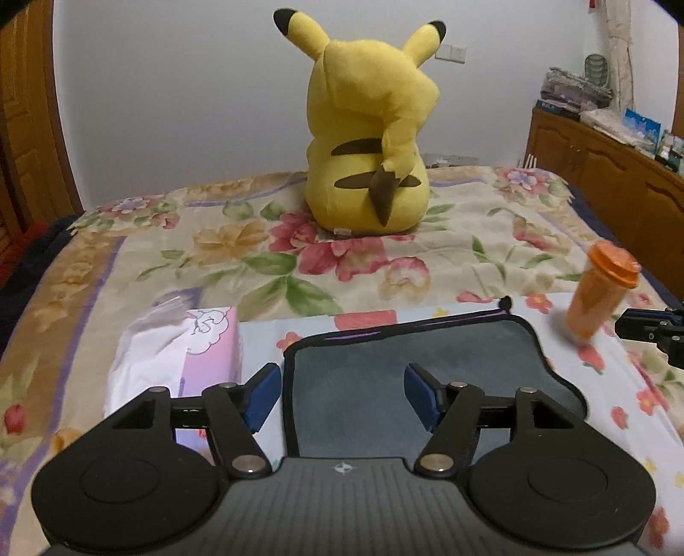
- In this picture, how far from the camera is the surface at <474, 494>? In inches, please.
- About 1.9 inches.
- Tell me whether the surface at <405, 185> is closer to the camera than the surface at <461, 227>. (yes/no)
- Yes.
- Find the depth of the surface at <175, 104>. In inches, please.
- About 43.0 inches.
